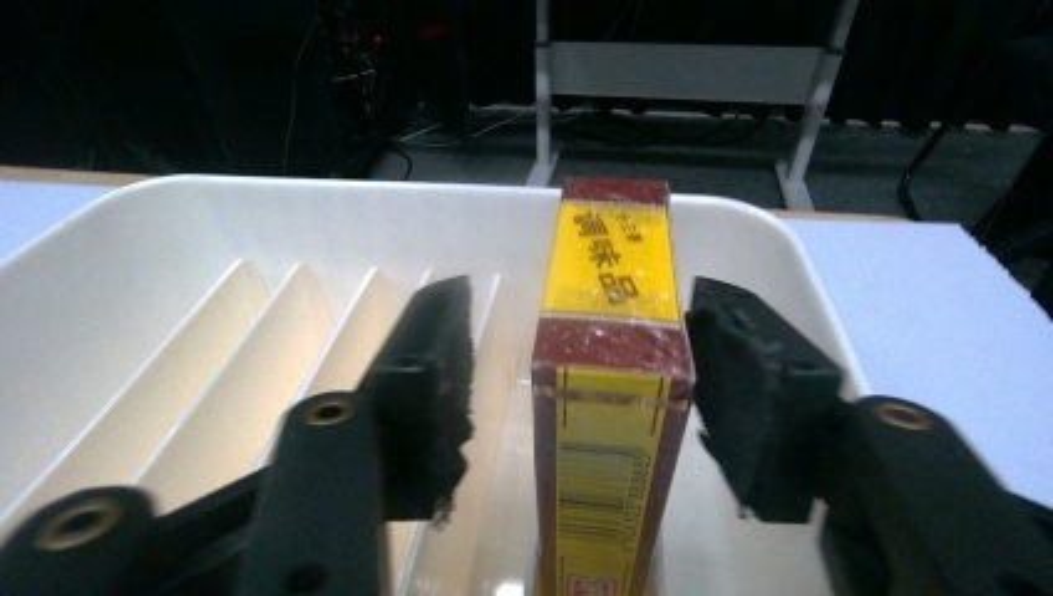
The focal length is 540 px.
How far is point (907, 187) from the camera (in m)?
1.61
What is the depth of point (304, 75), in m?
1.39
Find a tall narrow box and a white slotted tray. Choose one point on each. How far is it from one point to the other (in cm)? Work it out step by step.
Tall narrow box: pixel (612, 371), depth ≈ 7.6 cm
White slotted tray: pixel (202, 304), depth ≈ 18.8 cm
Difference across the image ≈ 12.5 cm
Depth difference = 18.8 - 7.6 = 11.2 cm
Straight-line distance = √(difference across the image² + depth difference²) = √(12.5² + 11.2²) = 16.8 cm
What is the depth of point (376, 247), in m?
0.20
